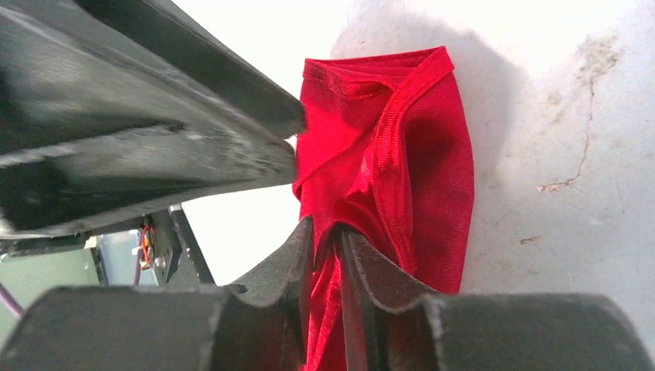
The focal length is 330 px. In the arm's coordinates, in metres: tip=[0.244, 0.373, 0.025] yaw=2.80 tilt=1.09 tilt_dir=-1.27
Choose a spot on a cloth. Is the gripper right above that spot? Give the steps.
Cloth: at (385, 156)
Where the gripper would land: (348, 219)
Gap right in the image ≈ 0.043 m
Gap up in the image ≈ 0.030 m
Image right, in the arm's axes = (cos(yaw), sin(yaw)) = (cos(2.80), sin(2.80)) = (-0.942, 0.335)
Image up, in the arm's axes = (-sin(yaw), cos(yaw)) = (-0.335, -0.942)
Move = gap right × image right + gap up × image up = 0.043 × (-0.942, 0.335) + 0.030 × (-0.335, -0.942) = (-0.051, -0.014) m
Target = tip + move = (0.244, 0.373) + (-0.051, -0.014) = (0.193, 0.359) m
Distance to move = √((-0.051)² + (-0.014)²) = 0.053 m
Lined up (within 0.02 m)? 0.053 ≥ 0.02, so no
